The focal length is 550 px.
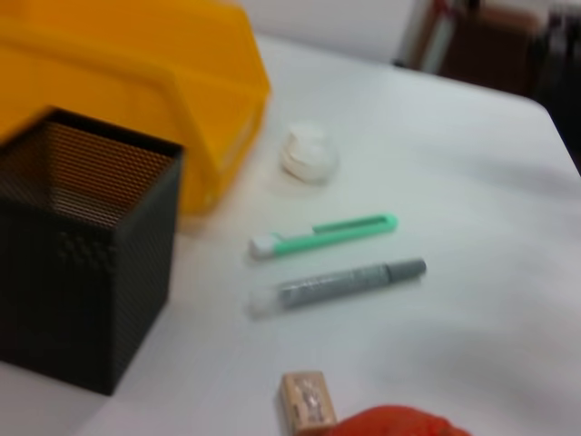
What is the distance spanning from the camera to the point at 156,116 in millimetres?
339

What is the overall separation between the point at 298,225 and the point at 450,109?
1.053 feet

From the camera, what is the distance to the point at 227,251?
0.381 m

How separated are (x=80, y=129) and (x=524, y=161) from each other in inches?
18.11

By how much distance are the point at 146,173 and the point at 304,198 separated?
188 millimetres

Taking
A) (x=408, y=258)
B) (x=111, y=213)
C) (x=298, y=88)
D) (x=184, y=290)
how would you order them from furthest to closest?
(x=298, y=88), (x=408, y=258), (x=184, y=290), (x=111, y=213)

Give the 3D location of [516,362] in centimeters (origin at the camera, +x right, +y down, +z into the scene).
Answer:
(14.5, 8.9, 34.9)

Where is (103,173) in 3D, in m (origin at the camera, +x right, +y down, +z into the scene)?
(-0.095, -0.024, 0.290)

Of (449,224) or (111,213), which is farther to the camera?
(449,224)

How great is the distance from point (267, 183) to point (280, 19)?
361 millimetres

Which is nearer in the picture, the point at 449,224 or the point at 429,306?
the point at 429,306

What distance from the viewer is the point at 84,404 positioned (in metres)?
0.272

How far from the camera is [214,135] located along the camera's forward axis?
45.3 centimetres

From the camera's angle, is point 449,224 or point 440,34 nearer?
point 449,224

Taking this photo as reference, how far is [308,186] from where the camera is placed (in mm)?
465

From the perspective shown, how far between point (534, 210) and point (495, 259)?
0.329 feet

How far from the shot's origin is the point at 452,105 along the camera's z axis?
0.658m

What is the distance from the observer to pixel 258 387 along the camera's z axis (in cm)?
29.9

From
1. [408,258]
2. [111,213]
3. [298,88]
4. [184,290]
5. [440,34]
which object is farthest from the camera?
[440,34]

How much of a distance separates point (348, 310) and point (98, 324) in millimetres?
164

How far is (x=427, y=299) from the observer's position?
38.0 cm

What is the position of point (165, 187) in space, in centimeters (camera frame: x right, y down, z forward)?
(-5.5, -1.5, 25.6)

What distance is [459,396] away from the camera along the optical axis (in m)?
0.320
